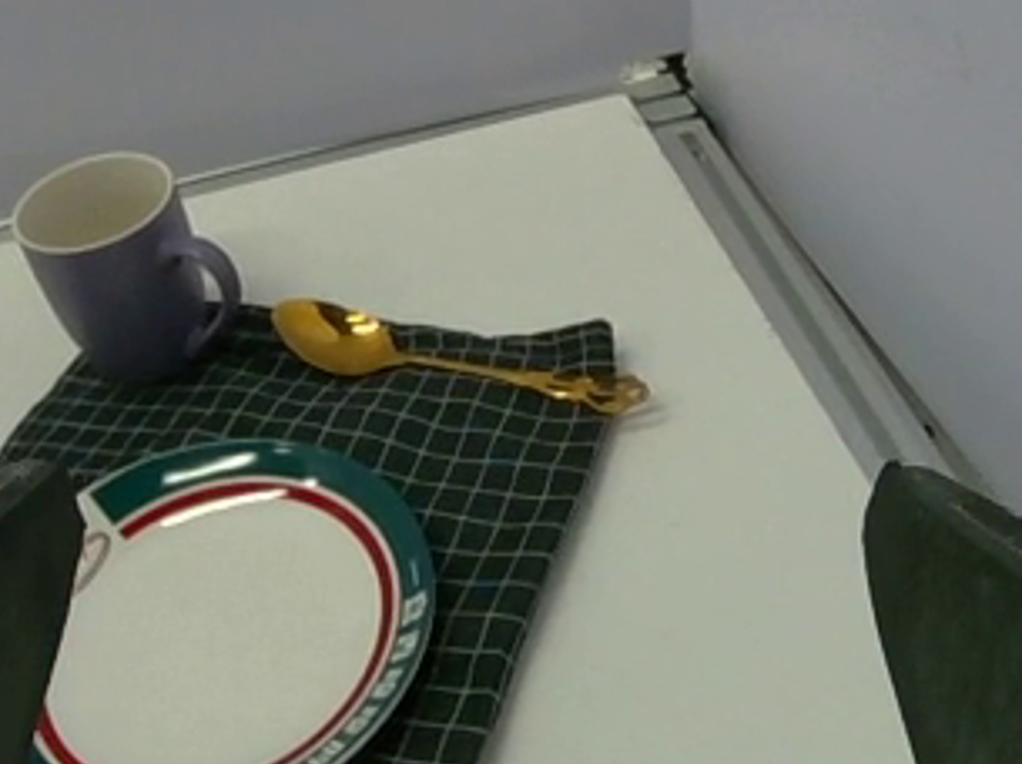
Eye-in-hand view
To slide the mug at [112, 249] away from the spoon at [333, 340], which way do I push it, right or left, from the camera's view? left
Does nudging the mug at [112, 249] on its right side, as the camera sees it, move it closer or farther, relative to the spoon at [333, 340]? farther
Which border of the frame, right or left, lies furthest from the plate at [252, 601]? right
